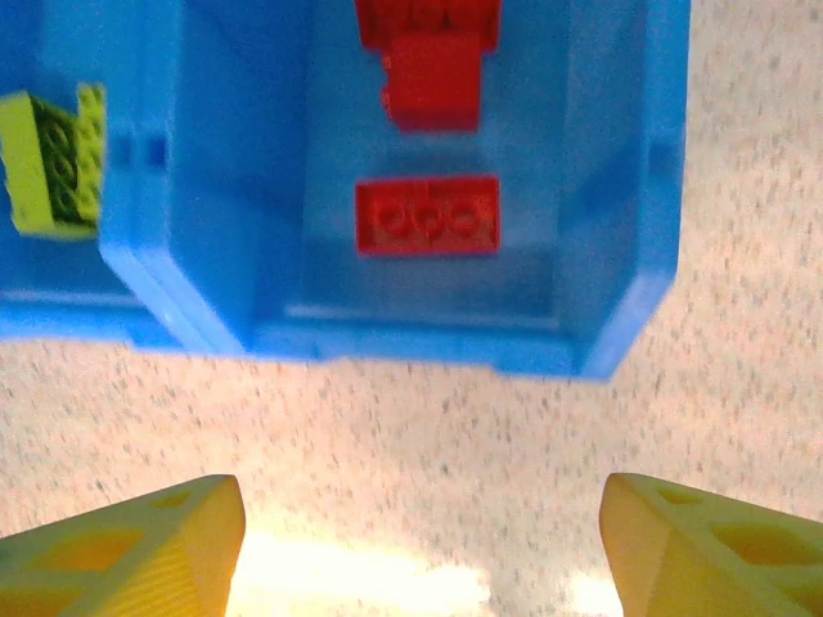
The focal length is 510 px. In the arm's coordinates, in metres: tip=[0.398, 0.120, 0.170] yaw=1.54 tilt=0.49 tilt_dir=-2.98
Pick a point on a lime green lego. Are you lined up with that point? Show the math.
Lime green lego: at (53, 148)
Where the gripper would land: (453, 391)
Gap right in the image ≈ -0.192 m
Gap up in the image ≈ 0.122 m
Image right, in the arm's axes = (cos(yaw), sin(yaw)) = (cos(1.54), sin(1.54)) = (0.031, 1.000)
Image up, in the arm's axes = (-sin(yaw), cos(yaw)) = (-1.000, 0.031)
Move = gap right × image right + gap up × image up = -0.192 × (0.031, 1.000) + 0.122 × (-1.000, 0.031) = (-0.128, -0.188) m
Target = tip + move = (0.398, 0.120) + (-0.128, -0.188) = (0.270, -0.068) m
Distance to move = √((-0.128)² + (-0.188)²) = 0.227 m
Lined up (within 0.02 m)? 0.227 ≥ 0.02, so no
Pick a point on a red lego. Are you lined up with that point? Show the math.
Red lego: at (418, 217)
Where the gripper would land: (453, 391)
Gap right in the image ≈ -0.013 m
Gap up in the image ≈ 0.081 m
Image right, in the arm's axes = (cos(yaw), sin(yaw)) = (cos(1.54), sin(1.54)) = (0.031, 1.000)
Image up, in the arm's axes = (-sin(yaw), cos(yaw)) = (-1.000, 0.031)
Move = gap right × image right + gap up × image up = -0.013 × (0.031, 1.000) + 0.081 × (-1.000, 0.031) = (-0.081, -0.010) m
Target = tip + move = (0.398, 0.120) + (-0.081, -0.010) = (0.317, 0.110) m
Distance to move = √((-0.081)² + (-0.010)²) = 0.082 m
Lined up (within 0.02 m)? 0.082 ≥ 0.02, so no
